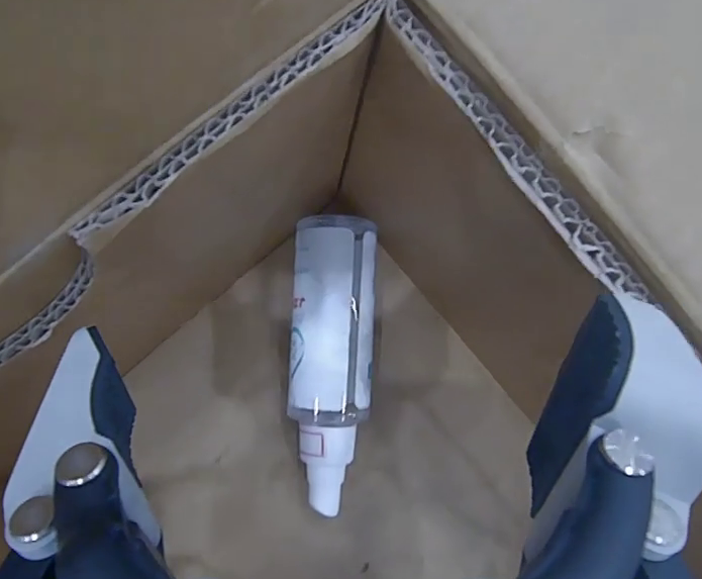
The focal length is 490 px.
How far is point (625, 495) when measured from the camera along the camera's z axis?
69 mm

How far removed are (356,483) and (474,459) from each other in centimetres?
6.2

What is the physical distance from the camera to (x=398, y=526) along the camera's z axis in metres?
0.25

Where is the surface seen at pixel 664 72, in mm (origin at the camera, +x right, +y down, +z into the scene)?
(70, -48, 102)

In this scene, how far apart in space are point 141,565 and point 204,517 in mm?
195

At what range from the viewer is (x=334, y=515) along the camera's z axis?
0.825 feet

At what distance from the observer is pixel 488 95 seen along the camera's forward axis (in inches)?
4.44

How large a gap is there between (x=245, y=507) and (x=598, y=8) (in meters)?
0.25

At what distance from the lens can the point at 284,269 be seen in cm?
25.7

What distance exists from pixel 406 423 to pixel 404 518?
4.7 cm

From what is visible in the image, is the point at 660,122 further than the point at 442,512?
No

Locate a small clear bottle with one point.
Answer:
(329, 372)

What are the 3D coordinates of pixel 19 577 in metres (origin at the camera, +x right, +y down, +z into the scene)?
(-0.053, 0.046, 0.079)

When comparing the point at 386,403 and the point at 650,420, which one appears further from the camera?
the point at 386,403

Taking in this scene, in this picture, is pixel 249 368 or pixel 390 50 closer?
pixel 390 50

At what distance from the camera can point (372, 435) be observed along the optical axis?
0.834 feet

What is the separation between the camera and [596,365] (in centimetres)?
8.9

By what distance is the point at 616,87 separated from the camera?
10.4 cm
